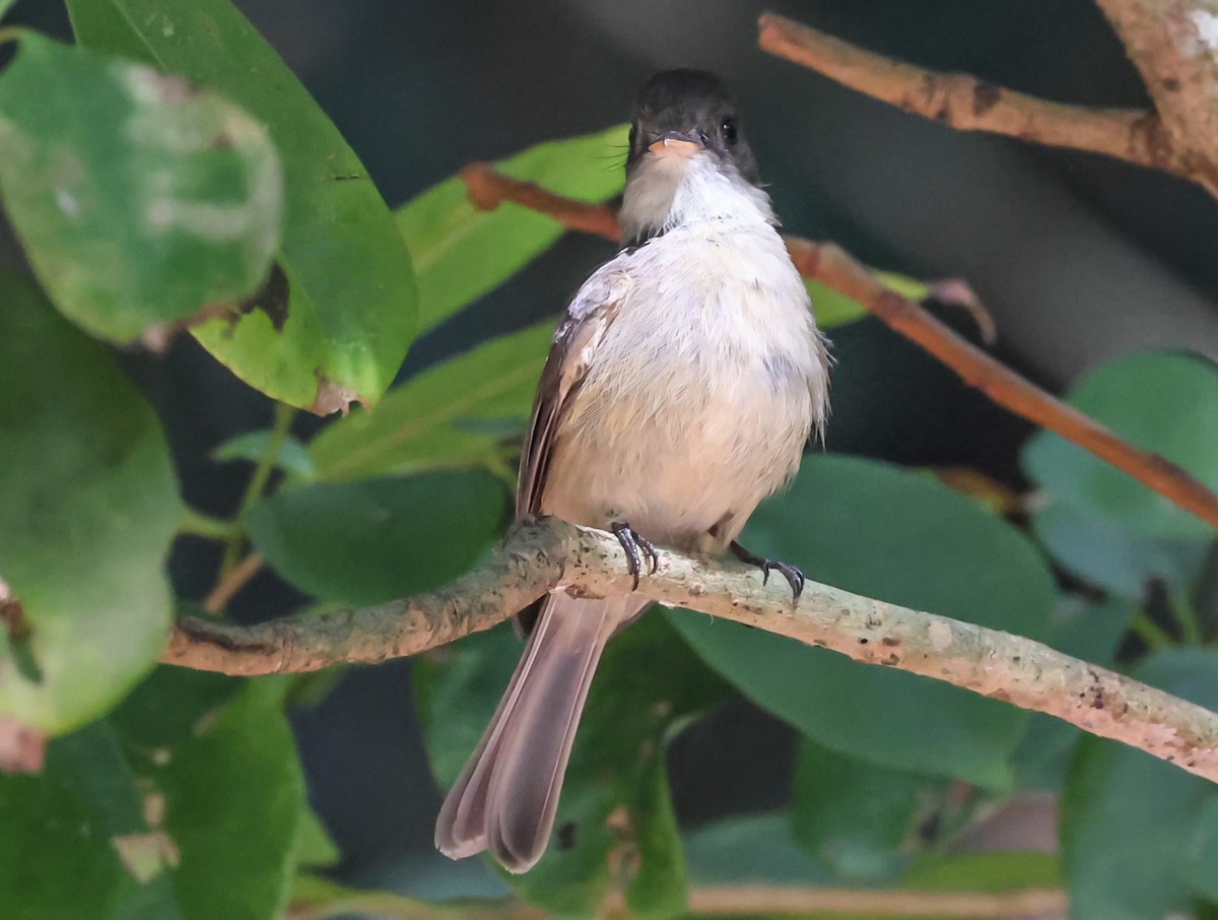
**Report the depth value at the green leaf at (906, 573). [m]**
0.338 metres, roughly.

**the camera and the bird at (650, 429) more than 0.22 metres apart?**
Yes

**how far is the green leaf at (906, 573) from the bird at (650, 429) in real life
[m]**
I get 0.057 metres.

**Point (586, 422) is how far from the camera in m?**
It's roughly 0.330 metres from the lens.

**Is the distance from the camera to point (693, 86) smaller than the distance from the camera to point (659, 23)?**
Yes

